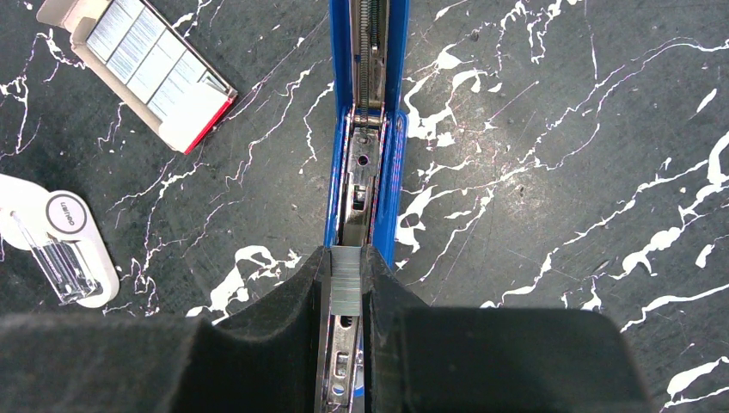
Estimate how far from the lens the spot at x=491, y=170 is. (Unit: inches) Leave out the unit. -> 6.7
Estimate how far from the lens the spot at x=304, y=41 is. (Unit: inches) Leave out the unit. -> 6.6
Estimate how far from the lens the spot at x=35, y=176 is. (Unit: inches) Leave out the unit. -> 7.9
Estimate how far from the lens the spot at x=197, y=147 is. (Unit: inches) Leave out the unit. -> 7.3
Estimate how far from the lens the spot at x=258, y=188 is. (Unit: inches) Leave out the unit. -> 7.4
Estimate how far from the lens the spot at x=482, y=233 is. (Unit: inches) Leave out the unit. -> 7.0
